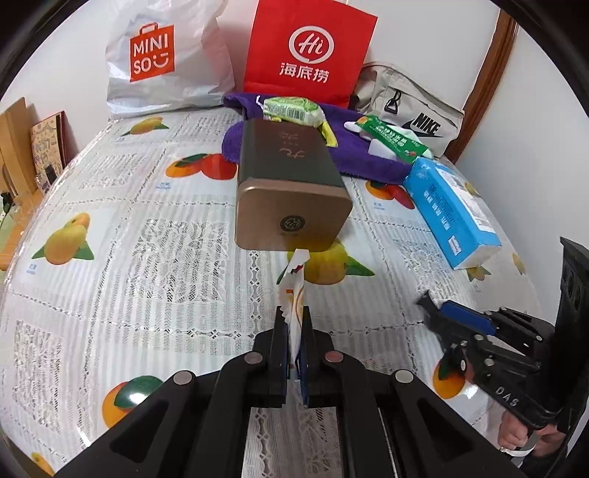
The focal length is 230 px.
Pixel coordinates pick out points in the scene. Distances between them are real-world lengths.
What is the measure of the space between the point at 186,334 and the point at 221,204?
0.123 m

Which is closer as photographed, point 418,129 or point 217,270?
point 217,270

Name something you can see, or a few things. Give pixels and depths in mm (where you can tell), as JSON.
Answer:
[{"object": "green packet", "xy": [293, 109], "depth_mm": 250}, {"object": "purple towel", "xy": [364, 162], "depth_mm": 260}, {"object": "dark box", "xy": [291, 191], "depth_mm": 139}, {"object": "white shopping bag", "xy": [166, 63]}, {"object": "thin white packet", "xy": [293, 291]}, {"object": "beige bag", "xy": [412, 107], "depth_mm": 385}]

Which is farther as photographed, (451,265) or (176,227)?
(451,265)

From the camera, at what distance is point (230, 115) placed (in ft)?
1.089

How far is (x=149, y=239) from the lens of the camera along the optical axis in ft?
0.529

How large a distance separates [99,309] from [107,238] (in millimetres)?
66

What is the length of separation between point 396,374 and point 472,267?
0.287 meters

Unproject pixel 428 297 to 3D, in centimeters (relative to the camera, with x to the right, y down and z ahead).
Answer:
(12.3, 3.8, 17.4)

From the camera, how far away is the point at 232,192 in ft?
0.700

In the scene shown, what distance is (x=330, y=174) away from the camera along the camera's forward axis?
15.9 cm

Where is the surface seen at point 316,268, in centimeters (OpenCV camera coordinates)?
(2.1, 1.0, 18.5)

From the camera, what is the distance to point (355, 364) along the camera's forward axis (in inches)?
2.68

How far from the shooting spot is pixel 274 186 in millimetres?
137

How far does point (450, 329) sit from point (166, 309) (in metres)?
0.212

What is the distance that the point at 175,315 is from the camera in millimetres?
134

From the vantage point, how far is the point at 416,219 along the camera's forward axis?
0.268 meters

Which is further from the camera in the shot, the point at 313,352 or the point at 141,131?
the point at 141,131
